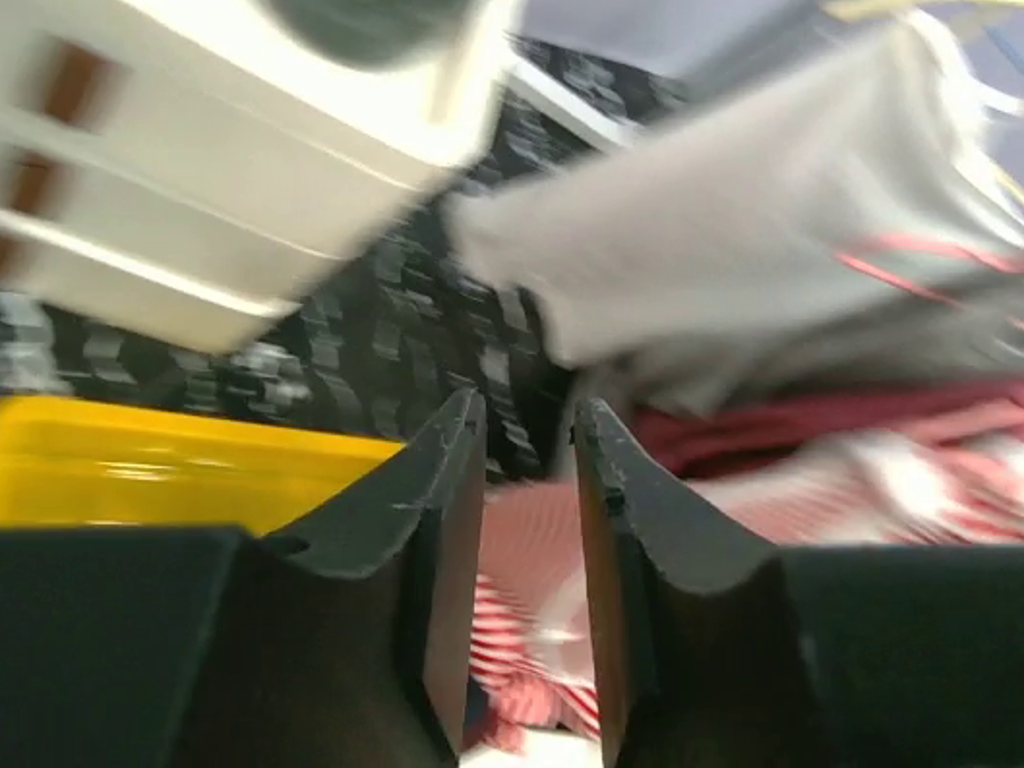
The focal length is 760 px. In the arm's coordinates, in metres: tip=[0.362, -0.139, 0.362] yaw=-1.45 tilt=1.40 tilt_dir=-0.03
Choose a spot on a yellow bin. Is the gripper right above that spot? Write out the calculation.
Yellow bin: at (43, 459)
Where the gripper would land: (97, 580)
Error right in the picture ≈ -0.042 m
Error up in the picture ≈ 0.054 m
Picture right, in the arm's axes = (cos(yaw), sin(yaw)) = (cos(-1.45), sin(-1.45)) = (0.121, -0.993)
Picture up, in the arm's axes = (-sin(yaw), cos(yaw)) = (0.993, 0.121)
Move = error right × picture right + error up × picture up = -0.042 × (0.121, -0.993) + 0.054 × (0.993, 0.121) = (0.049, 0.048) m
New position = tip + move = (0.362, -0.139) + (0.049, 0.048) = (0.411, -0.091) m
Length of the move = √(0.049² + 0.048²) = 0.069 m
Lined up (within 0.02 m)? 0.069 ≥ 0.02, so no
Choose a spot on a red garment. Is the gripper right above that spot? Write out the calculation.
Red garment: at (736, 440)
Where the gripper would land: (97, 580)
Error right in the picture ≈ 0.289 m
Error up in the picture ≈ 0.091 m
Picture right, in the arm's axes = (cos(yaw), sin(yaw)) = (cos(-1.45), sin(-1.45)) = (0.121, -0.993)
Picture up, in the arm's axes = (-sin(yaw), cos(yaw)) = (0.993, 0.121)
Move = error right × picture right + error up × picture up = 0.289 × (0.121, -0.993) + 0.091 × (0.993, 0.121) = (0.125, -0.276) m
New position = tip + move = (0.362, -0.139) + (0.125, -0.276) = (0.487, -0.415) m
Length of the move = √(0.125² + (-0.276)²) = 0.303 m
Lined up (within 0.02 m)? 0.303 ≥ 0.02, so no
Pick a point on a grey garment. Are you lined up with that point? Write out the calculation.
Grey garment: at (676, 260)
Where the gripper would land: (97, 580)
Error right in the picture ≈ 0.295 m
Error up in the picture ≈ 0.239 m
Picture right, in the arm's axes = (cos(yaw), sin(yaw)) = (cos(-1.45), sin(-1.45)) = (0.121, -0.993)
Picture up, in the arm's axes = (-sin(yaw), cos(yaw)) = (0.993, 0.121)
Move = error right × picture right + error up × picture up = 0.295 × (0.121, -0.993) + 0.239 × (0.993, 0.121) = (0.273, -0.264) m
New position = tip + move = (0.362, -0.139) + (0.273, -0.264) = (0.635, -0.403) m
Length of the move = √(0.273² + (-0.264)²) = 0.380 m
Lined up (within 0.02 m)? 0.380 ≥ 0.02, so no
